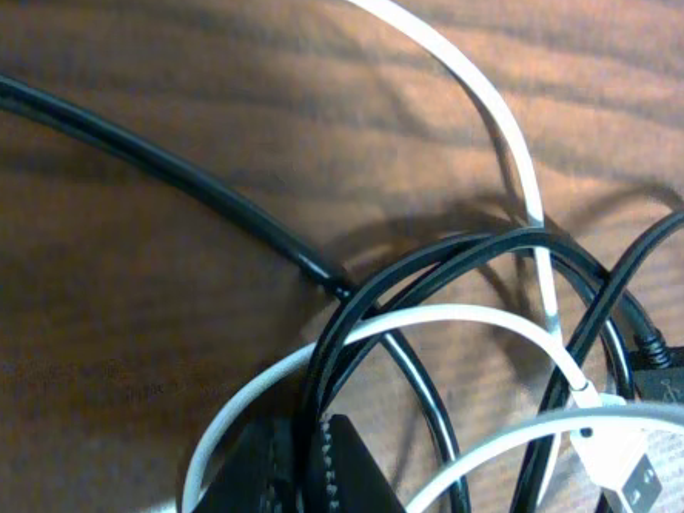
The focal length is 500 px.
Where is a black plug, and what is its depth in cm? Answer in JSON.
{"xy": [670, 382], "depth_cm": 12.7}
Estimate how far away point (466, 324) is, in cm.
11.5
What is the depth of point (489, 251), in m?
0.109
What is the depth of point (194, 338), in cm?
9.1
